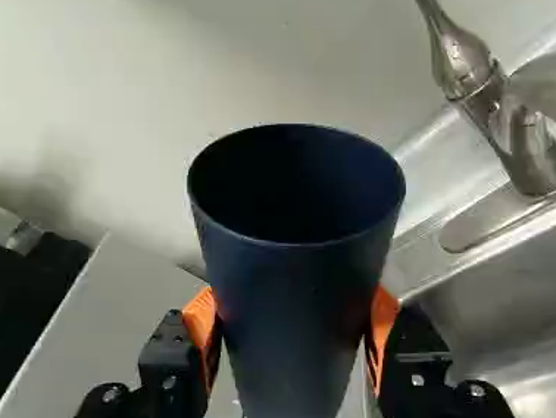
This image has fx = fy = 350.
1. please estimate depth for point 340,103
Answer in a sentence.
From the lens, point 340,103 is about 44.7 cm away.
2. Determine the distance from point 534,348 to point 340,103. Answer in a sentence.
Point 534,348 and point 340,103 sit about 40.0 cm from each other.
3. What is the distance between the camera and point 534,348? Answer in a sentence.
Measured from the camera, point 534,348 is 42.9 cm away.
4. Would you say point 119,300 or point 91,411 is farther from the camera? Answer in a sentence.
Seen from the camera, of point 119,300 and point 91,411 the further one is point 119,300.
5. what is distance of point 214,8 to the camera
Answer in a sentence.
Point 214,8 is at a depth of 39.9 cm.
